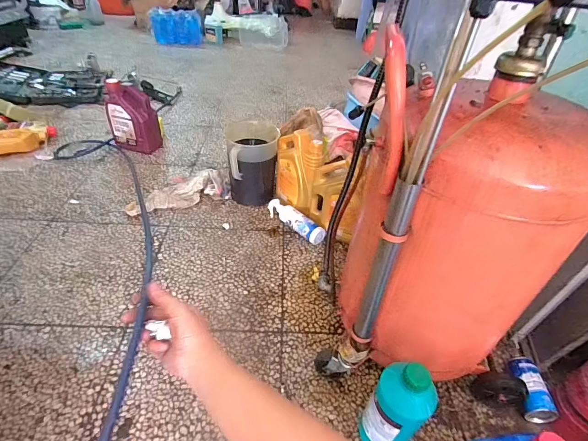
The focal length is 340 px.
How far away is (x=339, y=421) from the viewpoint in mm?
717

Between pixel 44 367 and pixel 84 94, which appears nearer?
pixel 44 367

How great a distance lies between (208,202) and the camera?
4.054 feet

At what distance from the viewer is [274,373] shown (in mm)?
784

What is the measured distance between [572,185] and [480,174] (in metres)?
0.10

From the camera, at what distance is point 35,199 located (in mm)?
1188

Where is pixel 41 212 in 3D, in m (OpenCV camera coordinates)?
(-0.846, -0.027, 1.134)

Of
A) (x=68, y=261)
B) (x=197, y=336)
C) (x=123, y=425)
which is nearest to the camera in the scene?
(x=197, y=336)

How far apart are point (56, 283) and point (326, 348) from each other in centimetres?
74.8

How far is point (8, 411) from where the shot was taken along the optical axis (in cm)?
68.3

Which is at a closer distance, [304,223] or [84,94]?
[304,223]

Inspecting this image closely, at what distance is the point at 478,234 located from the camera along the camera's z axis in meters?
0.48

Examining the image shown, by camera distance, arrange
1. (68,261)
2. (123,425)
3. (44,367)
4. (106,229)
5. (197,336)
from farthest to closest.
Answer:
(106,229)
(68,261)
(44,367)
(123,425)
(197,336)

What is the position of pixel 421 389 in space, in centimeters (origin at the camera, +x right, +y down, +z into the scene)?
(20.7, 27.4, 54.9)

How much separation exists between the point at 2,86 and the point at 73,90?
1.041ft

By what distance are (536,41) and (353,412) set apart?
0.74 metres

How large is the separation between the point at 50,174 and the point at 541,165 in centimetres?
152.6

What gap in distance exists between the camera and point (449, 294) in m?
0.57

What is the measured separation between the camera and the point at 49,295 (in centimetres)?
89.3

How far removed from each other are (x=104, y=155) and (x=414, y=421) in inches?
57.38

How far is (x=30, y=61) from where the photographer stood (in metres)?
2.10

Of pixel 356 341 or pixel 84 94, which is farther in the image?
pixel 84 94

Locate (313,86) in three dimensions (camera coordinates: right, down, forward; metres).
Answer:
(0.130, -0.898, 2.263)
